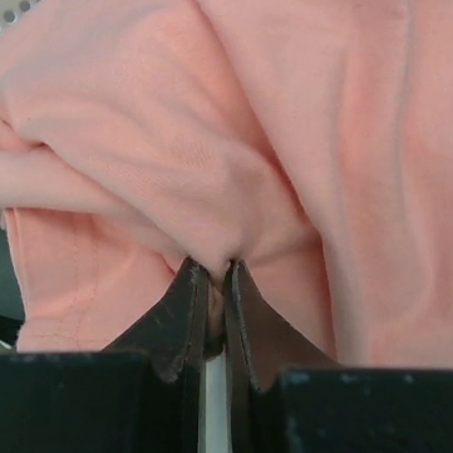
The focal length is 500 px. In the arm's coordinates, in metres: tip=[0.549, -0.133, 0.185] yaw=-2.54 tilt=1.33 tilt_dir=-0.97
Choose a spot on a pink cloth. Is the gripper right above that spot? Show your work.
Pink cloth: pixel (309, 94)
Going straight down, the gripper lands at: (216, 271)
Gap right in the picture ≈ 0.025 m
Gap up in the picture ≈ 0.035 m
Picture right, in the arm's axes = (cos(yaw), sin(yaw)) = (cos(-2.54), sin(-2.54)) = (-0.824, -0.566)
Picture up, in the arm's axes = (-sin(yaw), cos(yaw)) = (0.566, -0.824)
Move = gap right × picture right + gap up × picture up = 0.025 × (-0.824, -0.566) + 0.035 × (0.566, -0.824) = (-0.001, -0.043) m
Goal = tip + move = (0.549, -0.133) + (-0.001, -0.043) = (0.548, -0.176) m
Length of the move = √((-0.001)² + (-0.043)²) = 0.043 m
Lined up (within 0.02 m)? 0.043 ≥ 0.02, so no
